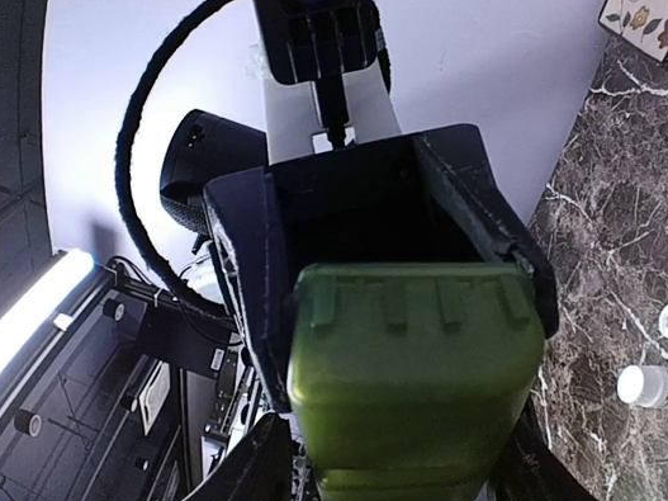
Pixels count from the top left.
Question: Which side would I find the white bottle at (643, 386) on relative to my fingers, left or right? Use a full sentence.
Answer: In the photo, the white bottle at (643, 386) is found to the right of the gripper.

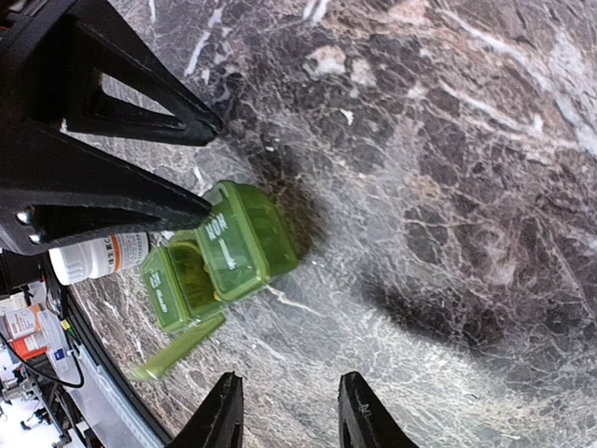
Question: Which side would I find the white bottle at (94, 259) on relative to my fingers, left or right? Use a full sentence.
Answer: In the photo, the white bottle at (94, 259) is found to the left of the gripper.

